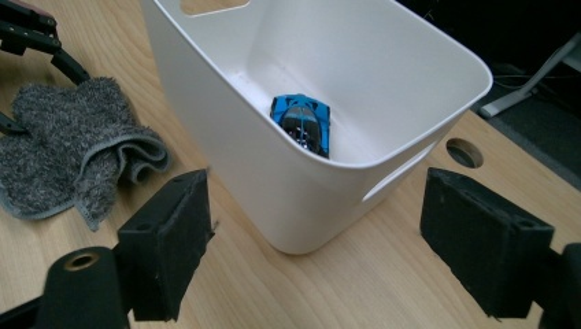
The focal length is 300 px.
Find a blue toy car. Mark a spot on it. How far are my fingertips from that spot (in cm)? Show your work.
Where the fingertips would meet: at (313, 181), depth ≈ 11.2 cm
Blue toy car: at (302, 114), depth ≈ 32.3 cm
Ahead = object depth − fingertip depth = 32.3 − 11.2 = 21.1 cm
Right of the fingertips ≈ 0.4 cm
Down from the fingertips ≈ -6.0 cm
Straight-line distance = √(ahead² + right² + down²) = √(21.1² + 0.4² + (-6.0)²) = 21.9 cm
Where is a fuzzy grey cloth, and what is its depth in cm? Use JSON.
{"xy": [85, 147], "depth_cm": 22.5}
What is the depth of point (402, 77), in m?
0.283
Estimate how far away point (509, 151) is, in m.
0.398
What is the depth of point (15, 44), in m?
0.300
